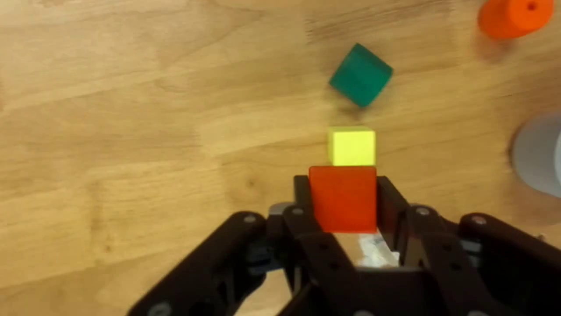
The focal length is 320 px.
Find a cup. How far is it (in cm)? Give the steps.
Pixel: (534, 153)
Edges: (535, 116), (535, 189)
Size in the image = 189 - 116 = 73 px
Real size: about 6.4 cm
Distance from the camera = focal length * real size / size in the image = 320 * 6.4 / 73 = 28.1 cm
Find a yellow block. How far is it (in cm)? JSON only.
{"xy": [353, 147], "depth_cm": 26.5}
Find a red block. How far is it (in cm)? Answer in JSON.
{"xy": [343, 199], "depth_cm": 15.6}
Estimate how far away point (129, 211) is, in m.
0.291
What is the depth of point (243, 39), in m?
0.283
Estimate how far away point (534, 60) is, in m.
0.295
